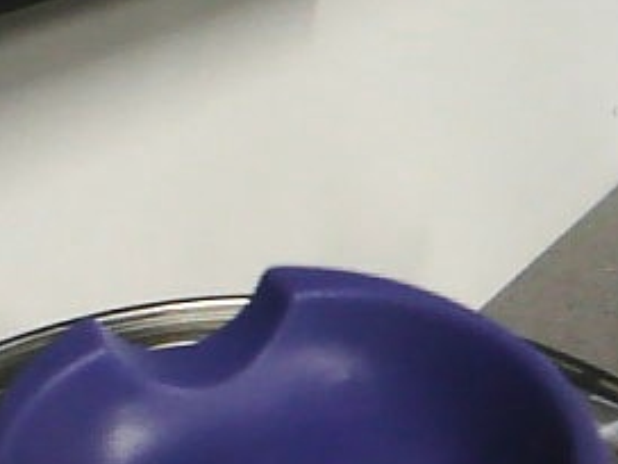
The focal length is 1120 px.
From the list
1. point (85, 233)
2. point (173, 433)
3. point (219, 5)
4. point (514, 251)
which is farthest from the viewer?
point (514, 251)

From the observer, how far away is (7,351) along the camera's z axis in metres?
0.186

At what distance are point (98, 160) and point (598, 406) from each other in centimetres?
28.0

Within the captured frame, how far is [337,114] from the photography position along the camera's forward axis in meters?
0.560

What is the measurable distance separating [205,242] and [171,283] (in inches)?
1.03

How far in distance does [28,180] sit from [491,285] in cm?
41.6

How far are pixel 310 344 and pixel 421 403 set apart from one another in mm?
15

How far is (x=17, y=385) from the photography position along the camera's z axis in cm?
11.7

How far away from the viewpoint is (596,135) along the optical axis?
848 mm

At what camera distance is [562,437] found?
4.52 inches

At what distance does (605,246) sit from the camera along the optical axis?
80.4cm

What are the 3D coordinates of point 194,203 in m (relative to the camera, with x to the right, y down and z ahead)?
(-0.050, -0.012, 0.484)

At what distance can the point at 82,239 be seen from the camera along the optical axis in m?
0.434

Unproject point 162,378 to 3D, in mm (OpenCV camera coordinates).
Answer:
(-16, 16, 124)

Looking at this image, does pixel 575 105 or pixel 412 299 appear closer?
pixel 412 299

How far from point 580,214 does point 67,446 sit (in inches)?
30.51

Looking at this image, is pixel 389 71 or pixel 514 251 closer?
pixel 389 71

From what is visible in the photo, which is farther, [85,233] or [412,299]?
[85,233]

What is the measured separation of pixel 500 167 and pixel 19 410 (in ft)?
2.083

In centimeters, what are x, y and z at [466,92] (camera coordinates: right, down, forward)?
(9.3, -8.3, 66.4)

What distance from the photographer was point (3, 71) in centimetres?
38.8

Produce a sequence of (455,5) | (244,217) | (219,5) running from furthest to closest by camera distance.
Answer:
(455,5)
(244,217)
(219,5)

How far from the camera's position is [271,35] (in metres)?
0.505
